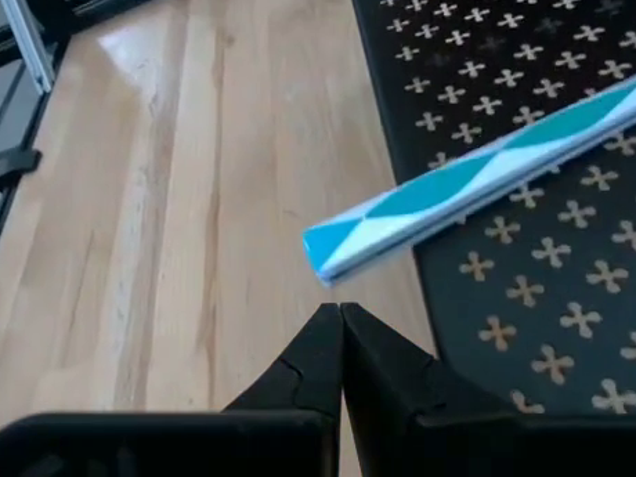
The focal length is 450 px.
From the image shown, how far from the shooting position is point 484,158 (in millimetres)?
116

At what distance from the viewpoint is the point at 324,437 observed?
0.113ft

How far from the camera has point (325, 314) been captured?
0.10 m

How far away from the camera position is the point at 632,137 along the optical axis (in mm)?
109

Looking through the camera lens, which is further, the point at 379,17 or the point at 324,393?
the point at 379,17

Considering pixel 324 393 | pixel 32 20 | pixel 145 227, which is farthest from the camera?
pixel 32 20

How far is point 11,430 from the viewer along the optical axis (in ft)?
0.11

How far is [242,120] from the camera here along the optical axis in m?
0.37

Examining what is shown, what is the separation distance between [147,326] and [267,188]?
0.13m

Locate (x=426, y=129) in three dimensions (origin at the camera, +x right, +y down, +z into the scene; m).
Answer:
(0.031, -0.031, 0.129)

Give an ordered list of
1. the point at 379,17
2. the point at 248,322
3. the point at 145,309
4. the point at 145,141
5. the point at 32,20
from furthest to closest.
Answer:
the point at 32,20
the point at 145,141
the point at 145,309
the point at 248,322
the point at 379,17

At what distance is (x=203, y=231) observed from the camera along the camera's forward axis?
32.2 centimetres

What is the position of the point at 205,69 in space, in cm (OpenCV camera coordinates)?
(-11.0, -16.4, 42.9)

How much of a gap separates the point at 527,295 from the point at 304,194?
0.22 m

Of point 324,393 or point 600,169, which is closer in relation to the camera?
point 324,393

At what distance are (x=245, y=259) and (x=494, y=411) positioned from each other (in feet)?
0.82

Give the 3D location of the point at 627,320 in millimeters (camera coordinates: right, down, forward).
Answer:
(61, 16, 90)

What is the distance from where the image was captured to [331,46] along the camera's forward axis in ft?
1.27

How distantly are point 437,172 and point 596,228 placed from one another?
0.04m

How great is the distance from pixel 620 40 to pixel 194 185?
0.947 ft

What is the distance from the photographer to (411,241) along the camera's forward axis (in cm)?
11.3

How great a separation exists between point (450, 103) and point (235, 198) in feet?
0.73

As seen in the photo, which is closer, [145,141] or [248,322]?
[248,322]
